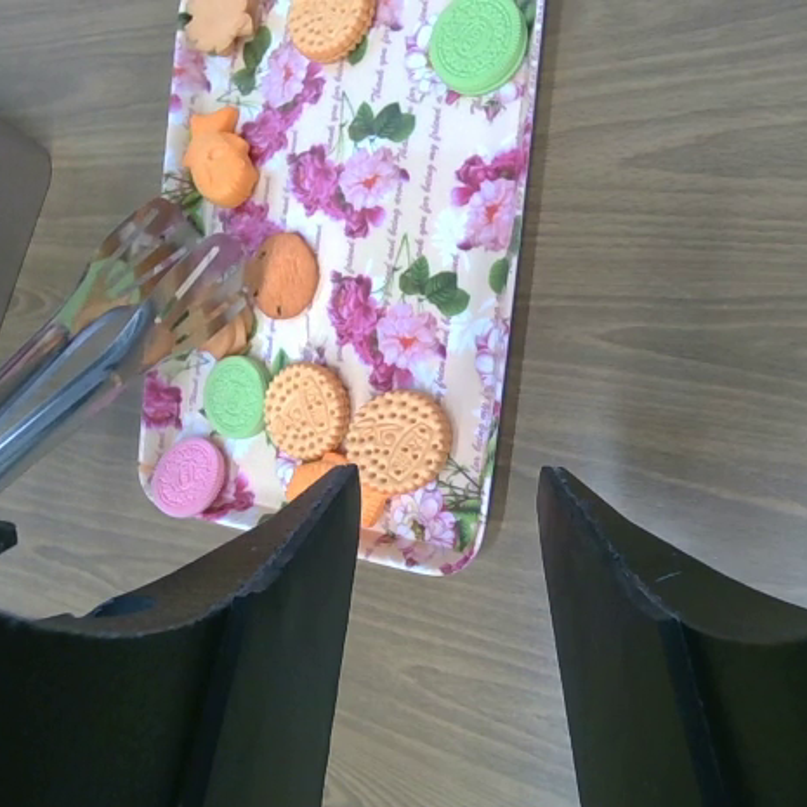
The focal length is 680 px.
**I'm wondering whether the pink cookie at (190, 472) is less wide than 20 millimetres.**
No

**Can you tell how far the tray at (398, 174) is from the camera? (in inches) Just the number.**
12.6

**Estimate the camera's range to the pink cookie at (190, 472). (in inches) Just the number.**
14.3

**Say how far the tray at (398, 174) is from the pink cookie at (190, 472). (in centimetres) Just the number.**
18.9

